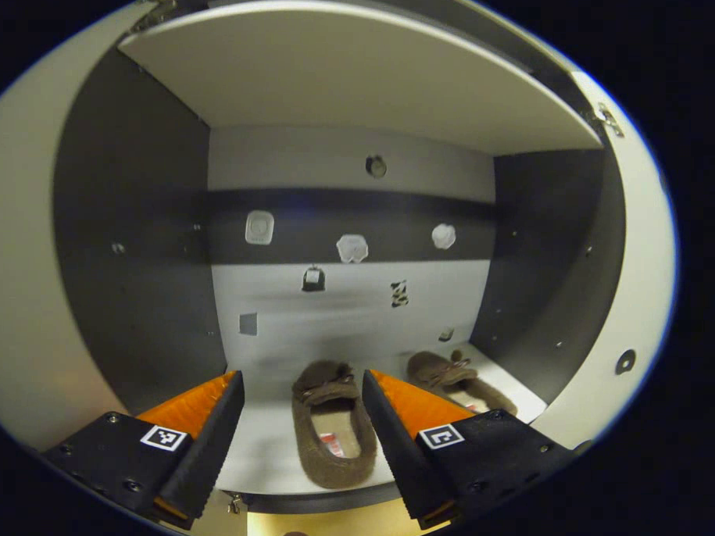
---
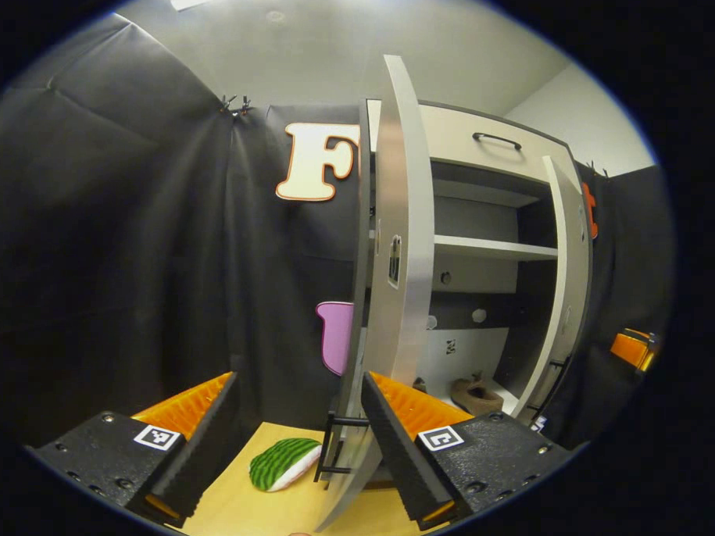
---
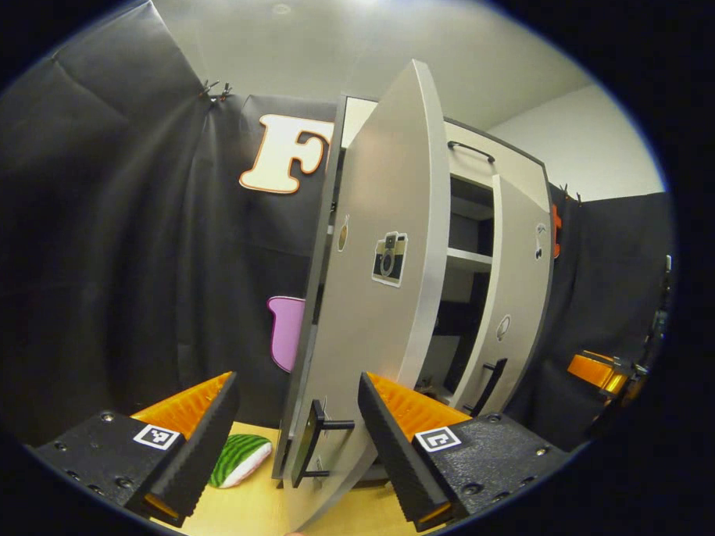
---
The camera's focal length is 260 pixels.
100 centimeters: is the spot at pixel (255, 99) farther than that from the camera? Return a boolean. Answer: false
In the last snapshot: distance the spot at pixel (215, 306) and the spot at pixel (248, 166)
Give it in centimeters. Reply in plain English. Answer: Straight-line distance, the spot at pixel (215, 306) to the spot at pixel (248, 166): 52 centimeters.
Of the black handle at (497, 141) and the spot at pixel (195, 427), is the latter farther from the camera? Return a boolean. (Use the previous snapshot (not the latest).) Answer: false
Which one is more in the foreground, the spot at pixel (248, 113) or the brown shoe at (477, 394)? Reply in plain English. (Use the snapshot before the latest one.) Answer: In the comparison between the spot at pixel (248, 113) and the brown shoe at (477, 394), the closer to the camera is the brown shoe at (477, 394).
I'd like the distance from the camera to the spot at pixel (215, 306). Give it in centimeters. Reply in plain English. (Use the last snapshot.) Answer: Relative to the camera, the spot at pixel (215, 306) sits at a depth of 68 centimeters.
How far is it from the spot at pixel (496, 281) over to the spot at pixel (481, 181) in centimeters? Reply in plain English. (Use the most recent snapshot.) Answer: The estimated distance from the spot at pixel (481, 181) to the spot at pixel (496, 281) is 32 centimeters.
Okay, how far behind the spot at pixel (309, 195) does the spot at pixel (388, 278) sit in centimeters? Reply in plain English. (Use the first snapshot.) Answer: The extra depth of the spot at pixel (388, 278) over the spot at pixel (309, 195) is 7 centimeters.
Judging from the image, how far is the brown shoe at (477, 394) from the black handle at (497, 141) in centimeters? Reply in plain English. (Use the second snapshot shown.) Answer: In the real scene, the brown shoe at (477, 394) and the black handle at (497, 141) are separated by 67 centimeters, point to point.
